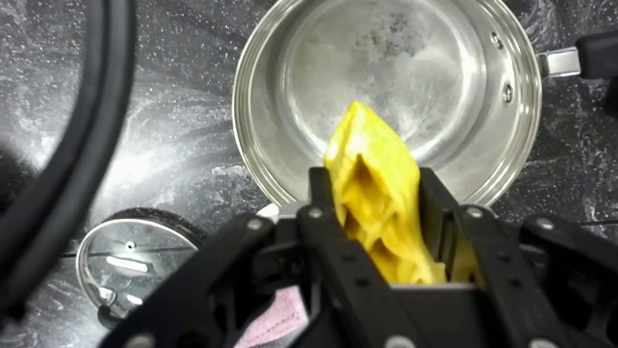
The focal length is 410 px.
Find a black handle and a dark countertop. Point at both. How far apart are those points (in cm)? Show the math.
Black handle: pixel (610, 50), depth ≈ 19.9 cm
Dark countertop: pixel (186, 87), depth ≈ 36.1 cm
Offset across the image ≈ 25.1 cm
Depth offset = 36.1 − 19.9 = 16.2 cm
Straight-line distance = √(offset across the image² + depth offset²) = √(25.1² + 16.2²) = 29.9 cm
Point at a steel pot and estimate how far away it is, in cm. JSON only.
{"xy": [380, 76], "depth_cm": 32.4}
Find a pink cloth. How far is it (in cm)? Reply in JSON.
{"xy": [277, 317], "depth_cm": 35.3}
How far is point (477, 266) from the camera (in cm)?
9.6
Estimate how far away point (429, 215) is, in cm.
14.9
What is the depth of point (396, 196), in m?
0.150
